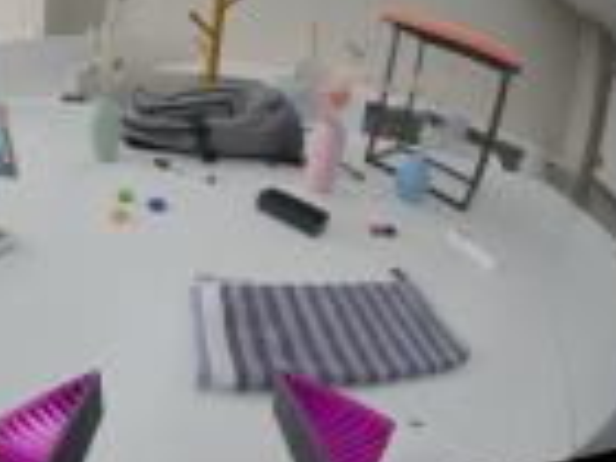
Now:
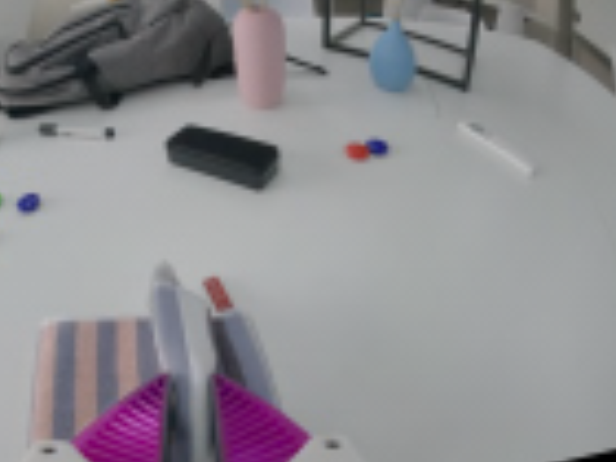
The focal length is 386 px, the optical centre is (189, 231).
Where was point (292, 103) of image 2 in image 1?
[337, 193]
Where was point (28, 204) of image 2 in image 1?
[156, 205]
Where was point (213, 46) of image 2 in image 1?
[291, 140]
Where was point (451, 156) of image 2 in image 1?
[438, 247]
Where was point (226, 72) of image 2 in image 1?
[294, 161]
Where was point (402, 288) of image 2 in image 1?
[392, 302]
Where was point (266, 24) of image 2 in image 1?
[334, 134]
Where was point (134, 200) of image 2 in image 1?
[232, 223]
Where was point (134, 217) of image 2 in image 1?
[233, 232]
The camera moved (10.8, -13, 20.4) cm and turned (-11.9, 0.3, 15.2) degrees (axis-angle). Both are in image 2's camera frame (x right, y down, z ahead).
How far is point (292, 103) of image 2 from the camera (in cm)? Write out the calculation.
In image 1: (337, 193)
Lens distortion: too large to triangulate
Estimated depth ≈ 56.8 cm
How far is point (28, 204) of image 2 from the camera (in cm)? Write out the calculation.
In image 1: (156, 205)
Lens distortion: too large to triangulate
Estimated depth ≈ 43.2 cm
